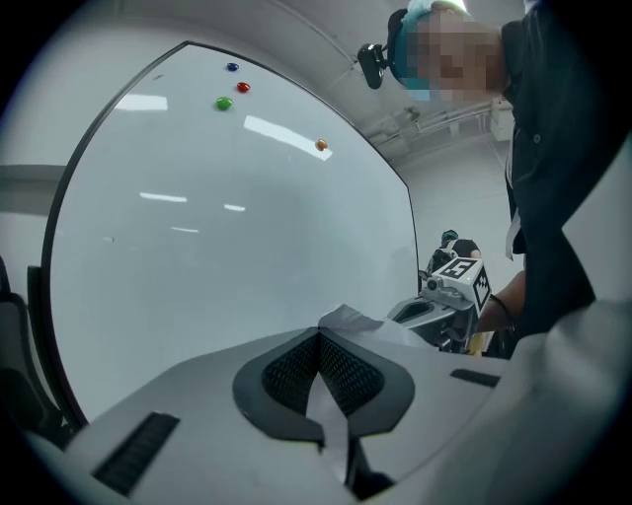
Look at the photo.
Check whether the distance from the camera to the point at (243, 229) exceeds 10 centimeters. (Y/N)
Y

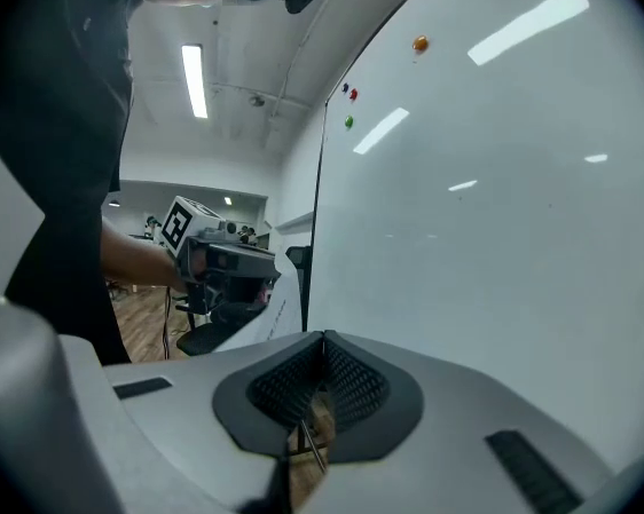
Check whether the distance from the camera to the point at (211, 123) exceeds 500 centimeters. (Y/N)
N

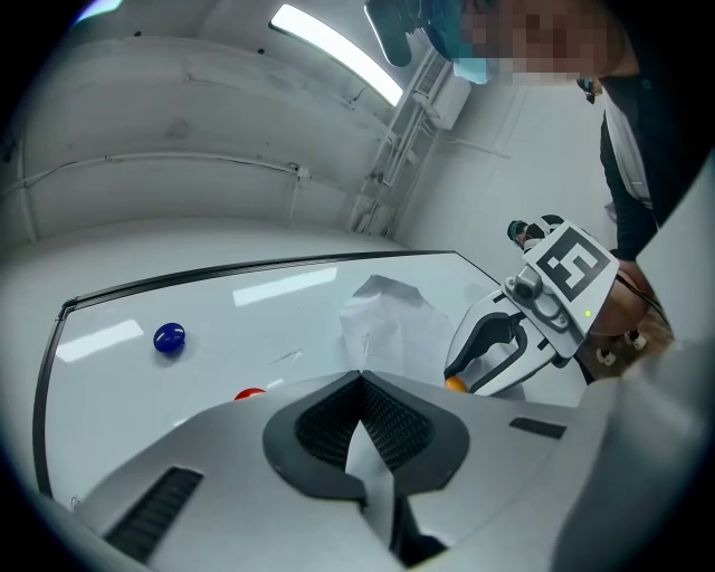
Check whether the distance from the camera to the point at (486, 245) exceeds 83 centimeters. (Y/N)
Y

